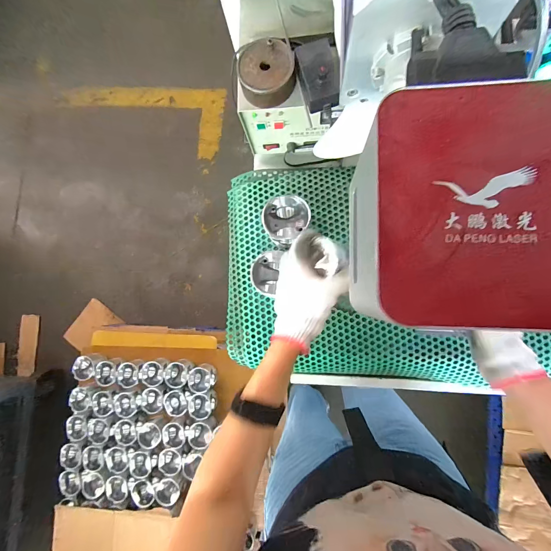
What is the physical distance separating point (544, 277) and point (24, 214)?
6.218ft

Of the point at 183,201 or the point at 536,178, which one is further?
the point at 183,201

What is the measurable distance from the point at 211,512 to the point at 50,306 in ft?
5.071

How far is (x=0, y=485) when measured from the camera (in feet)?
3.535

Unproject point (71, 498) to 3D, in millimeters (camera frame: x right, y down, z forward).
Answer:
(-659, 722, 937)

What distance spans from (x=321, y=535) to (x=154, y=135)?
1.587 meters

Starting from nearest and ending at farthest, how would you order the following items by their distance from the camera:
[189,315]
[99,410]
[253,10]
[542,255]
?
[542,255] < [253,10] < [99,410] < [189,315]

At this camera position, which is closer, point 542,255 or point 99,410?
point 542,255

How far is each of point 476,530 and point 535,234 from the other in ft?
0.783

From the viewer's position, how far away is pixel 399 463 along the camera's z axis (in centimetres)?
36.0

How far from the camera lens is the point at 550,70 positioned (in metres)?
0.480

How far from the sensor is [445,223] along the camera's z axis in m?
0.139

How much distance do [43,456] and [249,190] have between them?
146.6 centimetres

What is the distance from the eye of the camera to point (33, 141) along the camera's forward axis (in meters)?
1.433

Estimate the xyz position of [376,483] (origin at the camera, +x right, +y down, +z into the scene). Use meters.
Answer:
(0.109, 0.224, 0.313)

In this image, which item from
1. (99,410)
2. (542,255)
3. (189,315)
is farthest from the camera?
(189,315)

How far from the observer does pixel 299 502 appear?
1.189 feet

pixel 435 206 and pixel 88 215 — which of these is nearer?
pixel 435 206

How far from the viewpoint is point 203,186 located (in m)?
1.417

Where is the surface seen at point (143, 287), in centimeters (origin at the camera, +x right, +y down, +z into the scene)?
(-64.2, 5.9, 140.7)

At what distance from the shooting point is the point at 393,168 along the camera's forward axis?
14.3 centimetres

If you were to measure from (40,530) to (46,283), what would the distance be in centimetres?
105.7

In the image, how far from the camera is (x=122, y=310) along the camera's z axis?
4.627 feet
